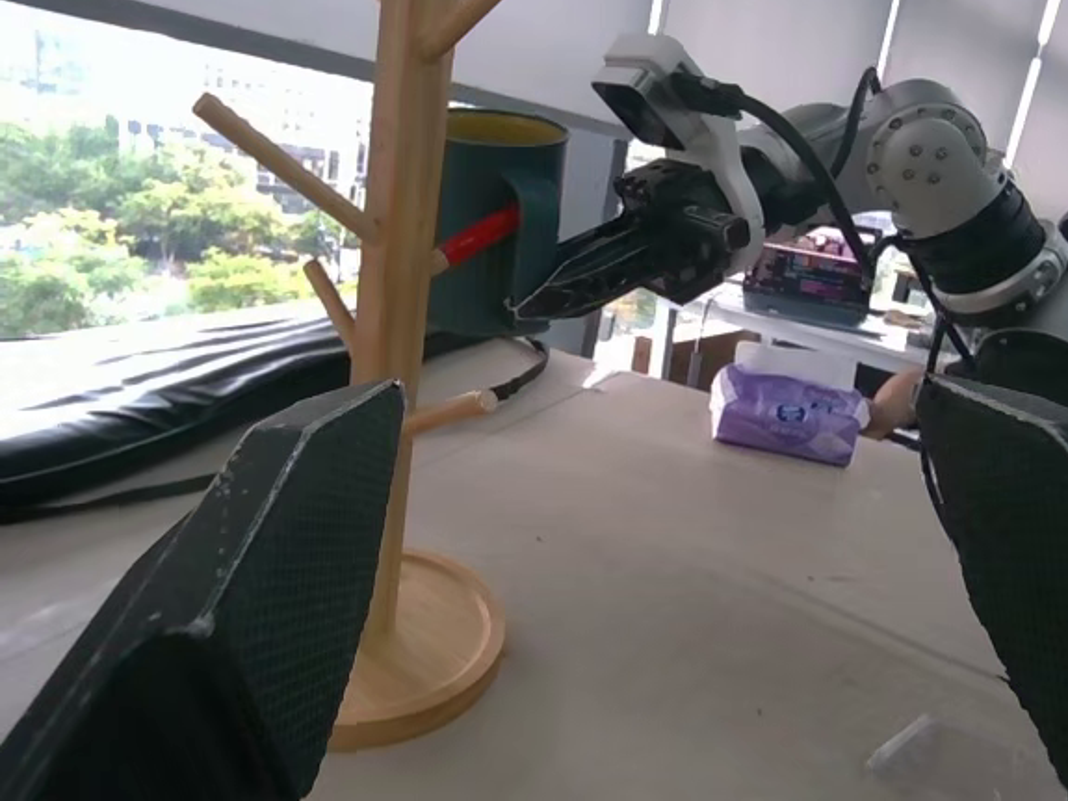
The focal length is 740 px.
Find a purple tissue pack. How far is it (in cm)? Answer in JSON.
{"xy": [786, 415], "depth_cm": 63.7}
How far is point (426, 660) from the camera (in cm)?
30.0
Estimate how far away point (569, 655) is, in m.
0.335
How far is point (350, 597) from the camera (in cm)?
7.9
